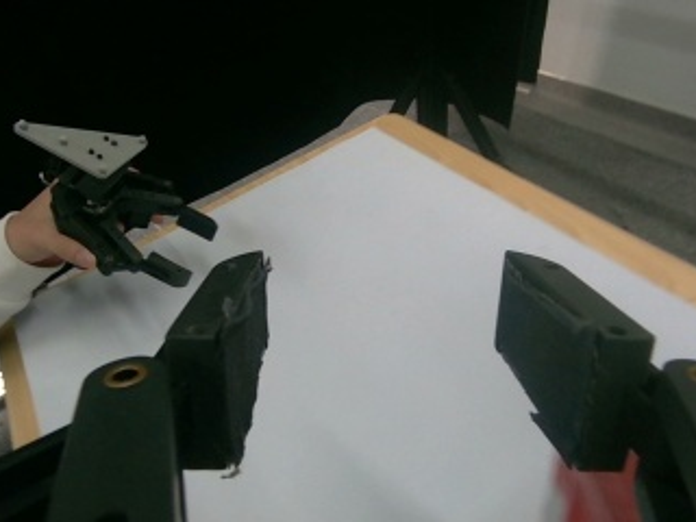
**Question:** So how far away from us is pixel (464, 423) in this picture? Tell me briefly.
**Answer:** Around 363 millimetres.

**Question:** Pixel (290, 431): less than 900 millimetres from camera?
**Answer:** Yes

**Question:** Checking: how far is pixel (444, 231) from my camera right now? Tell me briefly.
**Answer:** It's about 503 millimetres away.

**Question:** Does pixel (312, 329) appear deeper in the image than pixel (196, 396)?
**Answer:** Yes

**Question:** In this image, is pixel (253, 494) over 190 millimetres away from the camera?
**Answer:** Yes

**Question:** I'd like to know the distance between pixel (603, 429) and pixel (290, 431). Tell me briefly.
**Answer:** They're about 332 millimetres apart.

